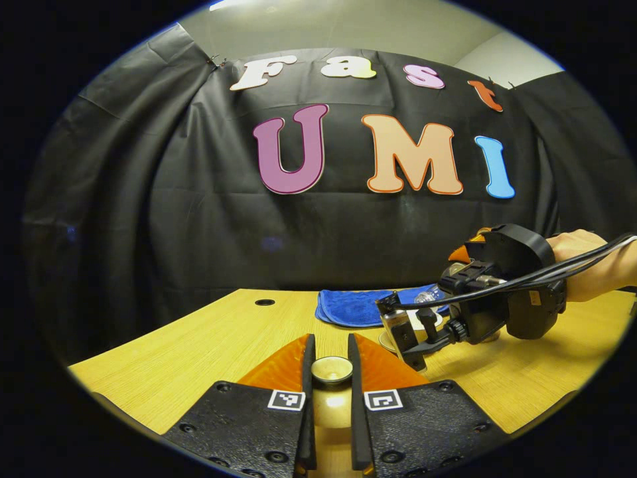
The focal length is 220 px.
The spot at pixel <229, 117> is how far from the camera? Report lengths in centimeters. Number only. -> 63.3
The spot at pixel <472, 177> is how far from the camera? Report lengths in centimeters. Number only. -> 57.3
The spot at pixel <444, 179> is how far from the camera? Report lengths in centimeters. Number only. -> 57.9
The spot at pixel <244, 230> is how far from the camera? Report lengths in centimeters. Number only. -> 63.2
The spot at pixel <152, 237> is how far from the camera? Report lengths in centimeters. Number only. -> 52.1
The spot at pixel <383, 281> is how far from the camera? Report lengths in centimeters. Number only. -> 61.5
